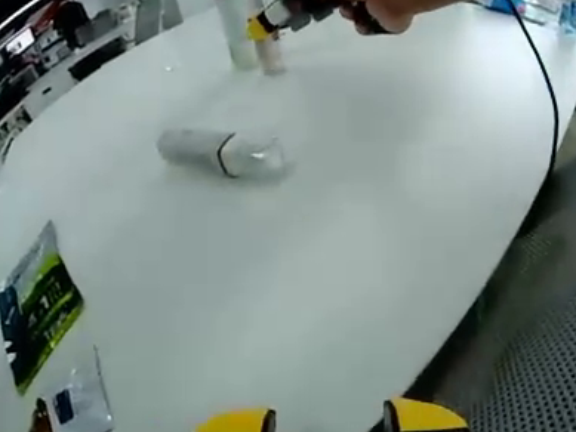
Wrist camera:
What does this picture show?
A white table with a clear bottle lying on its side, some packets at the left, and a hand reaching in at the top.
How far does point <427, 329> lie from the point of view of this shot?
About 14.2 cm
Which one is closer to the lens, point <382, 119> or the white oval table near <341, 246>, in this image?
The white oval table near <341, 246>
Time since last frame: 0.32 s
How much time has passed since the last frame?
0.32 s
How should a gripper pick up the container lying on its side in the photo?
Gently, around its middle
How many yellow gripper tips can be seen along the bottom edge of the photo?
There are two yellow tips.
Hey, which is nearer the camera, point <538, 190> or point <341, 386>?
Point <341, 386>
